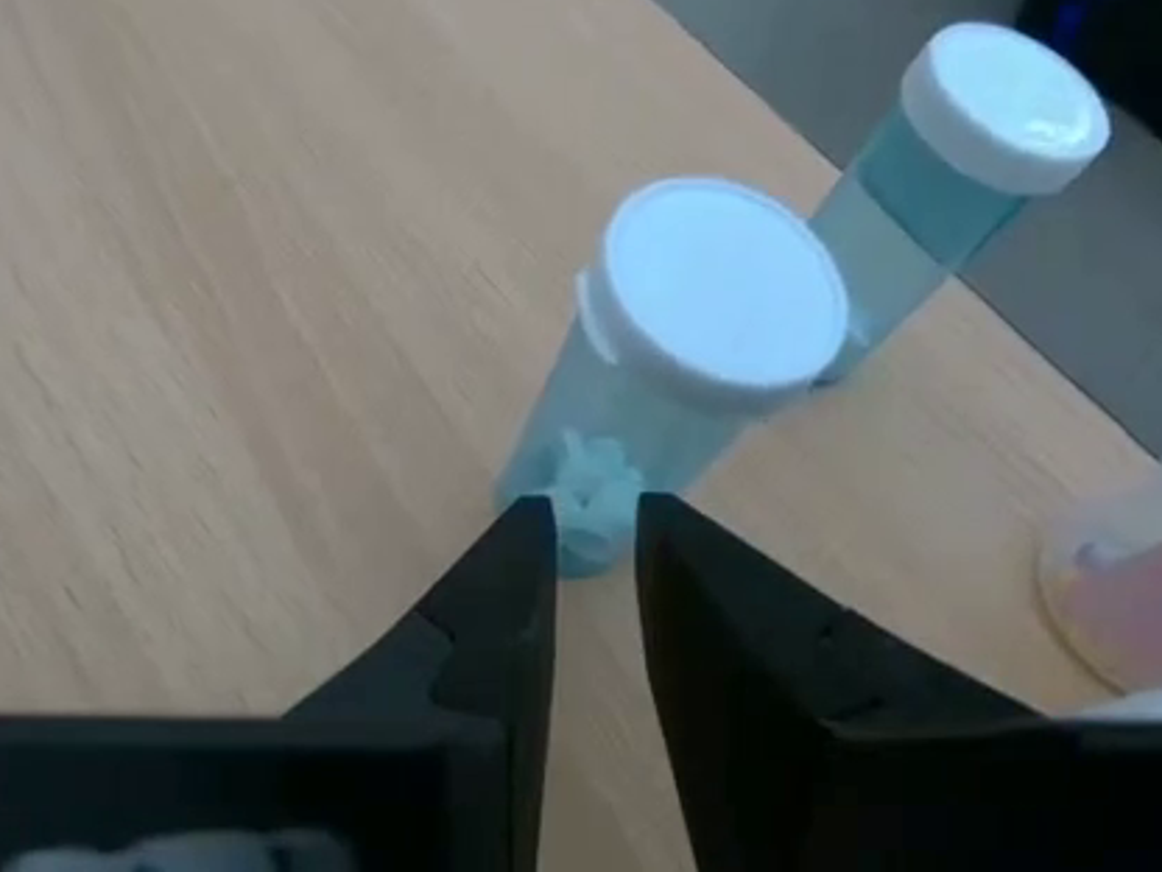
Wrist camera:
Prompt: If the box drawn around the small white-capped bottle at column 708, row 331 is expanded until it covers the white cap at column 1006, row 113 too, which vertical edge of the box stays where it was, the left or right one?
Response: Left

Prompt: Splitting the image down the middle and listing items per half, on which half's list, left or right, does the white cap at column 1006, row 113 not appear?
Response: Left

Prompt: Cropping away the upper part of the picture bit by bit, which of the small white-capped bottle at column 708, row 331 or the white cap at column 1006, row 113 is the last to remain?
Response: The small white-capped bottle

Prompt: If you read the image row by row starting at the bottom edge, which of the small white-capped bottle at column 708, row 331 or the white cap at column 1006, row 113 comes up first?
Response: The small white-capped bottle

